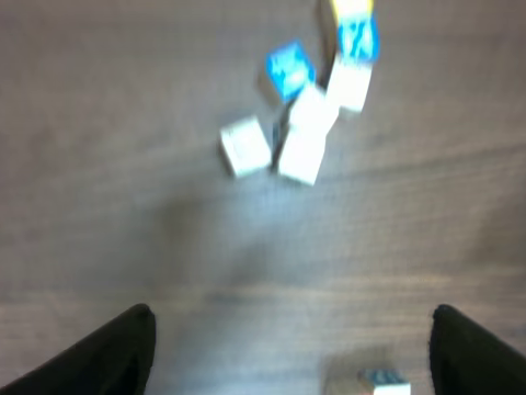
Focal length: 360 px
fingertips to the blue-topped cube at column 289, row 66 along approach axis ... 20.4 cm
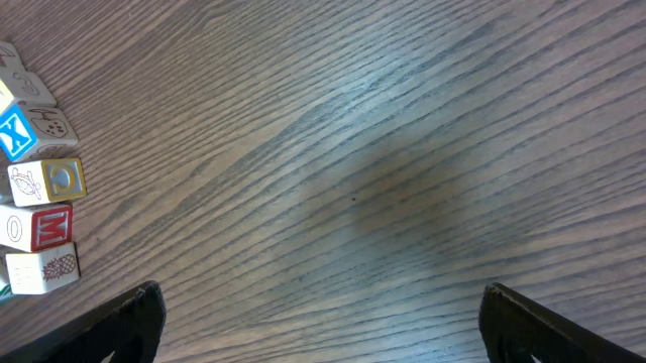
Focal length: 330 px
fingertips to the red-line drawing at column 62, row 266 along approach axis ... 12.4 cm
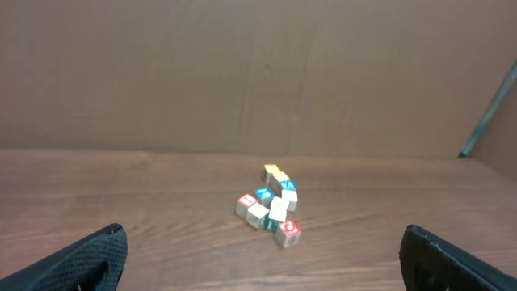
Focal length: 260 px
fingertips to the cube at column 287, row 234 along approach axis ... 25.5 cm
